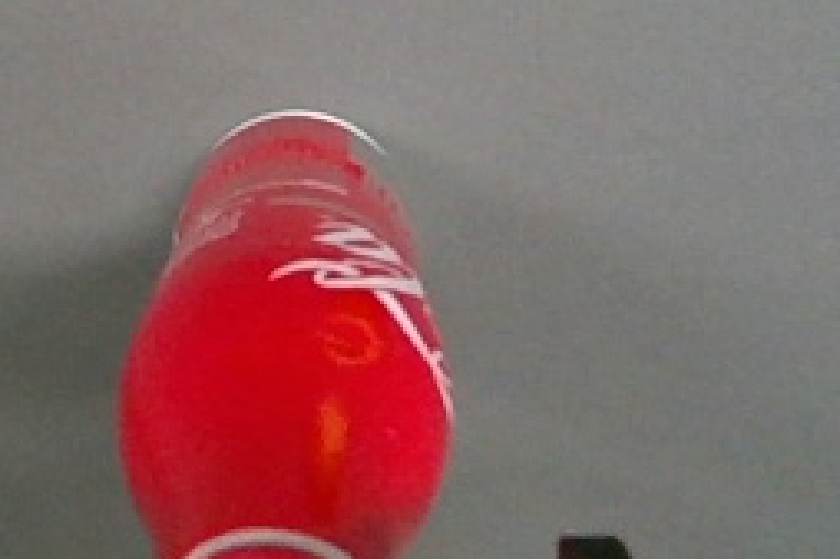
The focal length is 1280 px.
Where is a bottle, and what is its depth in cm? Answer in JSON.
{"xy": [286, 388], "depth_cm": 16.4}
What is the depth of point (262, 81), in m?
0.297
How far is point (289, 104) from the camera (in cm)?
29.8
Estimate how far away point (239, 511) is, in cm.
14.5
